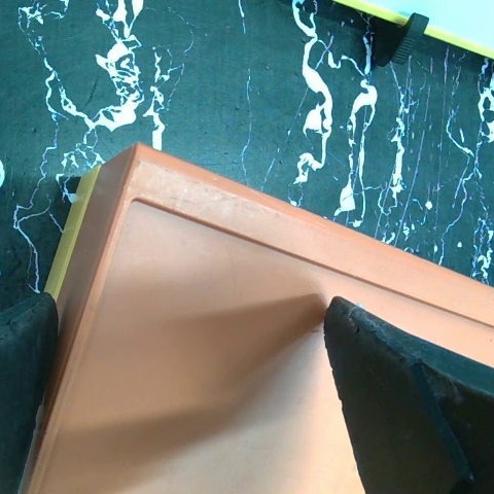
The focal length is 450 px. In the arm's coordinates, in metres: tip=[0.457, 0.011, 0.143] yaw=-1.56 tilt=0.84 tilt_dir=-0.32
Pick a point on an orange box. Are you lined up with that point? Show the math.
Orange box: pixel (200, 273)
Going straight down, the gripper lands at: (189, 304)
Offset right in the picture: about -0.002 m
Offset up in the picture: about 0.013 m
Picture right, in the arm's axes = (cos(yaw), sin(yaw)) = (cos(-1.56), sin(-1.56)) = (0.011, -1.000)
Picture up, in the arm's axes = (-sin(yaw), cos(yaw)) = (1.000, 0.011)
Move = offset right * picture right + offset up * picture up = -0.002 * (0.011, -1.000) + 0.013 * (1.000, 0.011) = (0.013, 0.002) m
Target = tip + move = (0.457, 0.011) + (0.013, 0.002) = (0.470, 0.013) m
Distance to move = sqrt(0.013^2 + 0.002^2) = 0.013 m
Lined up (within 0.02 m)? 0.013 < 0.02, so yes
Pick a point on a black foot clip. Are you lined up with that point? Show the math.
Black foot clip: pixel (396, 38)
Going straight down, the gripper lands at: (189, 304)
Offset right in the picture: about 0.186 m
Offset up in the picture: about 0.148 m
Picture right, in the arm's axes = (cos(yaw), sin(yaw)) = (cos(-1.56), sin(-1.56)) = (0.011, -1.000)
Picture up, in the arm's axes = (-sin(yaw), cos(yaw)) = (1.000, 0.011)
Move = offset right * picture right + offset up * picture up = 0.186 * (0.011, -1.000) + 0.148 * (1.000, 0.011) = (0.150, -0.184) m
Target = tip + move = (0.457, 0.011) + (0.150, -0.184) = (0.607, -0.173) m
Distance to move = sqrt(0.150^2 + (-0.184)^2) = 0.237 m
Lined up (within 0.02 m)? 0.237 >= 0.02, so no
